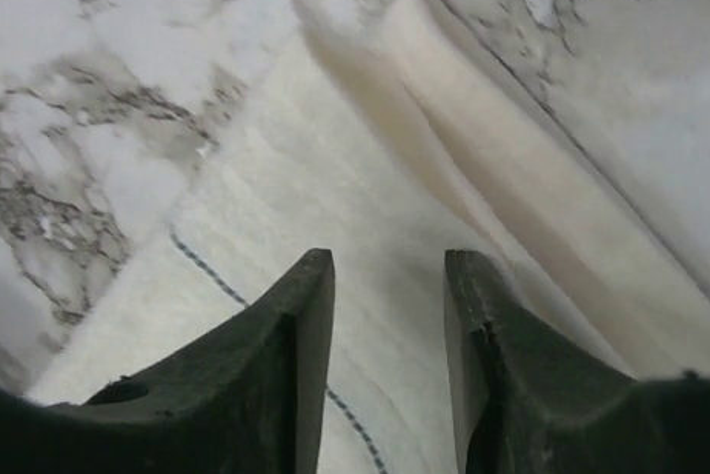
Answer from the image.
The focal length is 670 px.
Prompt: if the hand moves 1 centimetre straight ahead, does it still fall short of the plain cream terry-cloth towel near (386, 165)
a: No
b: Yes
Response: b

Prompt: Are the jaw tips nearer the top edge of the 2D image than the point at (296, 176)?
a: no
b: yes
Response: a

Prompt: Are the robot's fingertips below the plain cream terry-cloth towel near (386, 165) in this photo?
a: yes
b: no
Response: a

